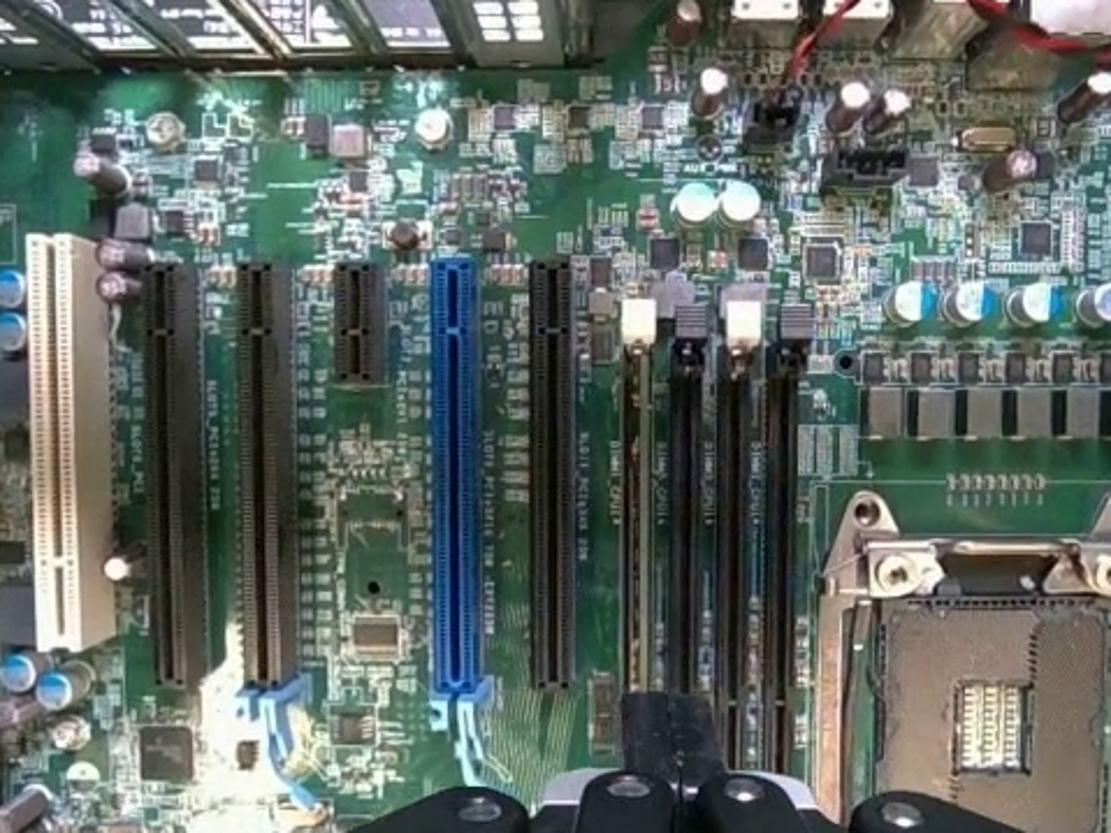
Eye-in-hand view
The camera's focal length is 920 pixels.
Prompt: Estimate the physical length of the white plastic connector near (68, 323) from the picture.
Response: 3.3 in

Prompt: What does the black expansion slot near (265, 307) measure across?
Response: 0.4 in

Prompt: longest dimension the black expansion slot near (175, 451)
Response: 3.4 in

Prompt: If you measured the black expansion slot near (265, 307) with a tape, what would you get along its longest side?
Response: 3.5 in

